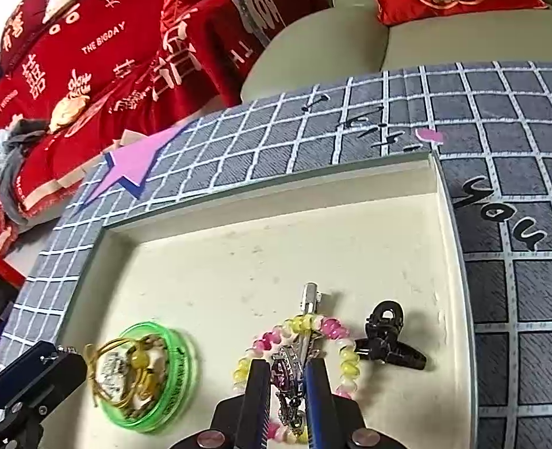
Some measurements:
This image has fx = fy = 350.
Relative to the silver hair clip at (310, 295), the point at (333, 56) is further back by 14.7in.
The point at (255, 308) sits 8.5in from the camera.
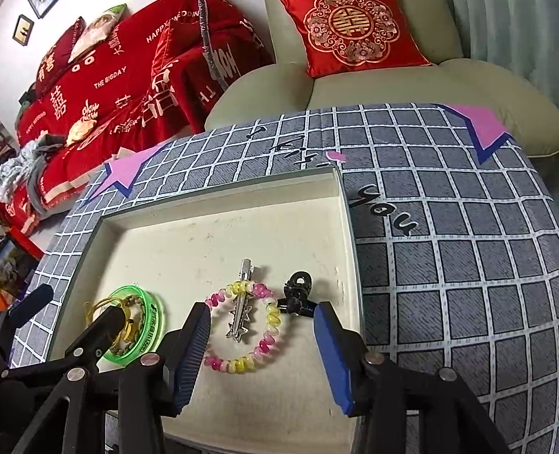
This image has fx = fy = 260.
The point at (287, 436) sits 4.9in from the camera.
